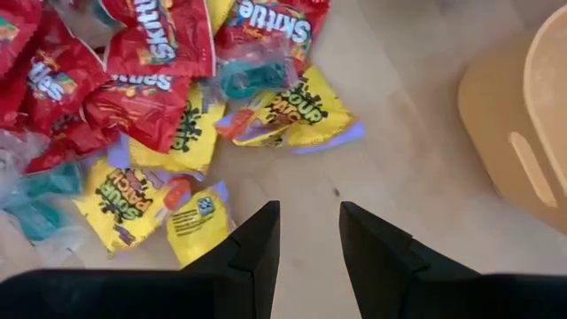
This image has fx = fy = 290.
Question: Treating the picture as a map oriented with south at the top, which is further south: the red candy packet at (260, 19) or the yellow packet at (199, 222)?
Answer: the red candy packet

Question: Suppose the photo is turned upside down. Does the red candy packet at (260, 19) end up nearer the bottom than the yellow packet at (199, 222)?
Answer: yes

